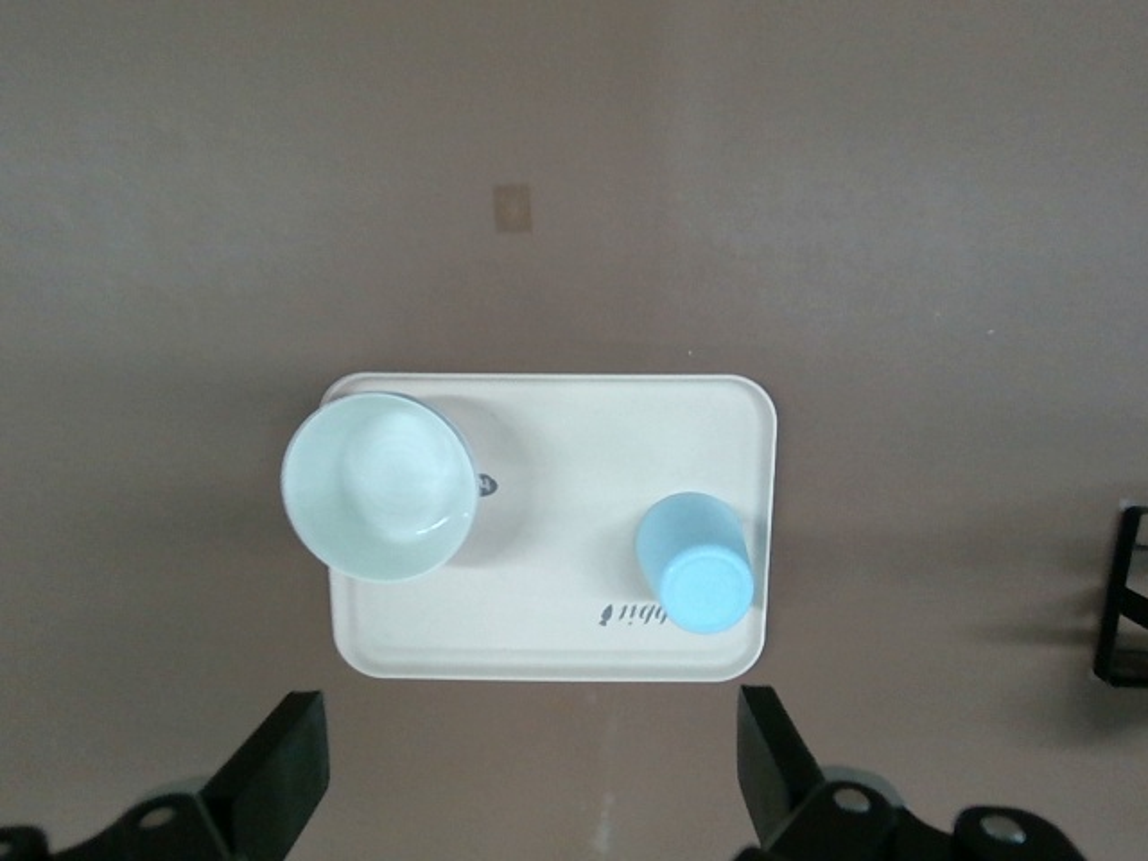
[request] The light blue cup at (691, 542) — how wide is it in reality, in mm? A rough figure will do.
[reply] I'd say 62 millimetres.
[request] If I'm looking through this camera, how far away is the light blue cup at (691, 542), in mm? A rough figure will do.
[reply] It's roughly 411 millimetres from the lens.
